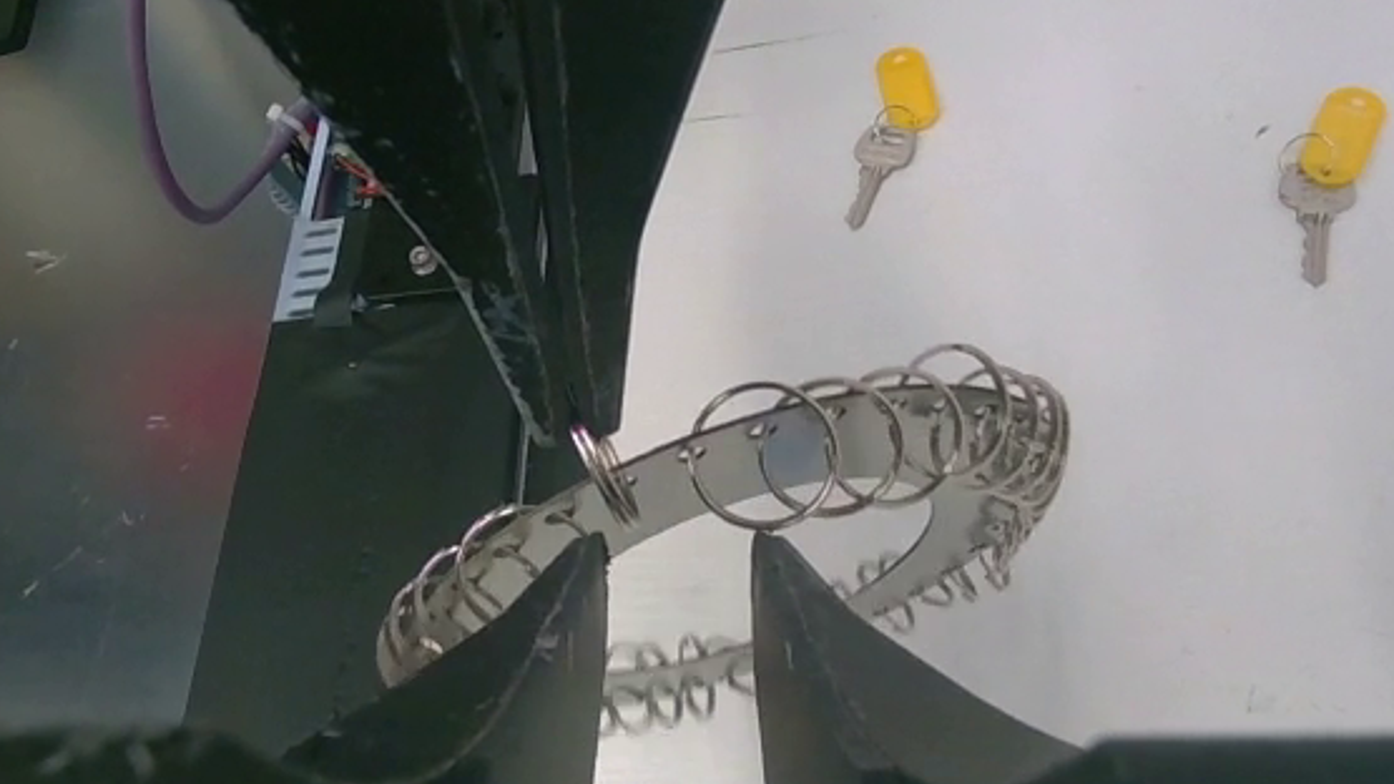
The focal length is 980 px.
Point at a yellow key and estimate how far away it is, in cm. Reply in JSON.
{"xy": [1339, 144], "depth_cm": 36.9}
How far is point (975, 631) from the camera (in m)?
0.339
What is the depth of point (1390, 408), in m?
0.336
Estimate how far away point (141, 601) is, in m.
0.420
